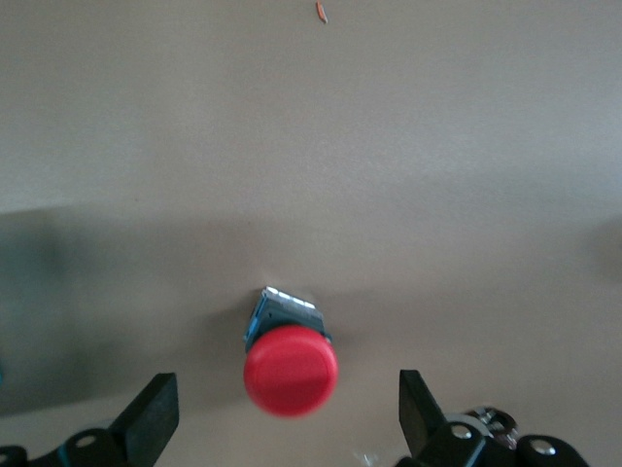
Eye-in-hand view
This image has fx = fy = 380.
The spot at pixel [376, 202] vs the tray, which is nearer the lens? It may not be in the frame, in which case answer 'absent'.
absent
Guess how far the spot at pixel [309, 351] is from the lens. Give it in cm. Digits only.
15.7
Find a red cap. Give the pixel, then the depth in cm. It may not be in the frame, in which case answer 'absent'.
[291, 370], 15.6 cm
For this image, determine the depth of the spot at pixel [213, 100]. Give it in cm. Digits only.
20.6
